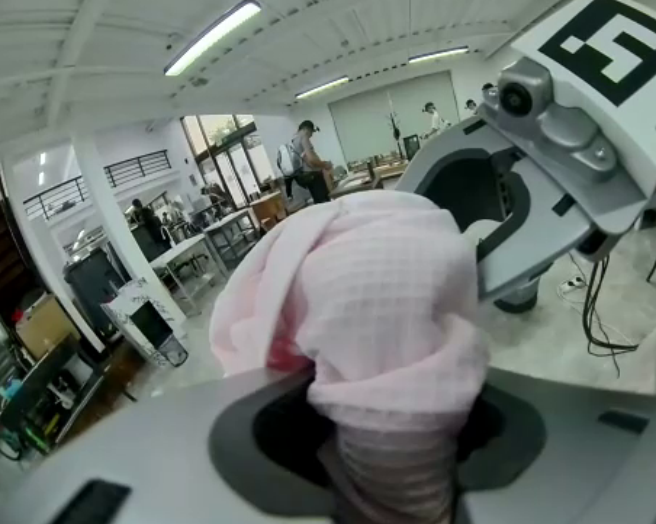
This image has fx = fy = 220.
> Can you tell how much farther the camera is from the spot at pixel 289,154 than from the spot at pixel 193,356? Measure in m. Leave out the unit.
0.75
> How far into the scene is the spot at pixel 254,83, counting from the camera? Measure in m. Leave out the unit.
3.36
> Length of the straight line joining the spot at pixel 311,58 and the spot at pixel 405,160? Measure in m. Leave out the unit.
3.27
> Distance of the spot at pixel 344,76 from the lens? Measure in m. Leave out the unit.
3.54
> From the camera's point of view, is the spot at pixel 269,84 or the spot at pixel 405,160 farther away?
spot at pixel 405,160
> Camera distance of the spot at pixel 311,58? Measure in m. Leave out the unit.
2.99
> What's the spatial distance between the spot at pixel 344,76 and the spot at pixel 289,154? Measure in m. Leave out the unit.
2.50
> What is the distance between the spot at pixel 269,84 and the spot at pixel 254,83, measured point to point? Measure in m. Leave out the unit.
0.42
